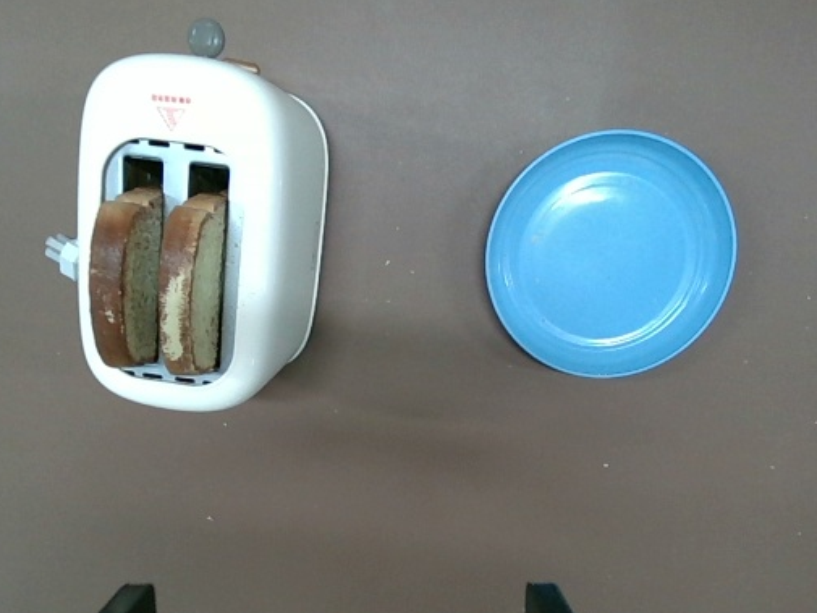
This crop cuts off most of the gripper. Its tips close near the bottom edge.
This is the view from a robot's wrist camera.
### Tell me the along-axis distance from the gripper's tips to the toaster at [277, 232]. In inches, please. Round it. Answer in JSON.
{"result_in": 9}

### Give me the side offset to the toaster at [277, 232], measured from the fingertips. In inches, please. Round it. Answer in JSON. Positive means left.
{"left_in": 2}

